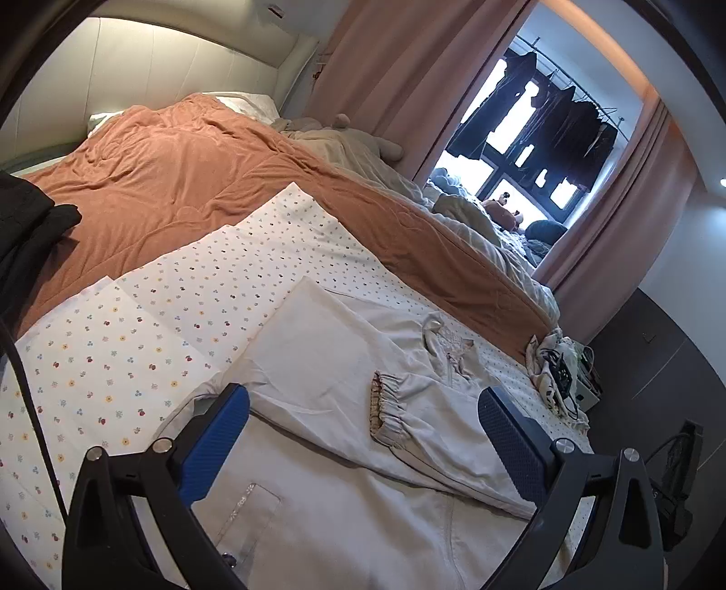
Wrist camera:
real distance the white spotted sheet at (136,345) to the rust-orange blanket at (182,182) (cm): 39.1
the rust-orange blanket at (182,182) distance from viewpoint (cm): 44.4
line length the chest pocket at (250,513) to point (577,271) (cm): 175.0
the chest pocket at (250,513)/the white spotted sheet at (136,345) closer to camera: chest pocket
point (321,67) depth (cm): 107.7
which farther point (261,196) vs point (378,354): point (261,196)
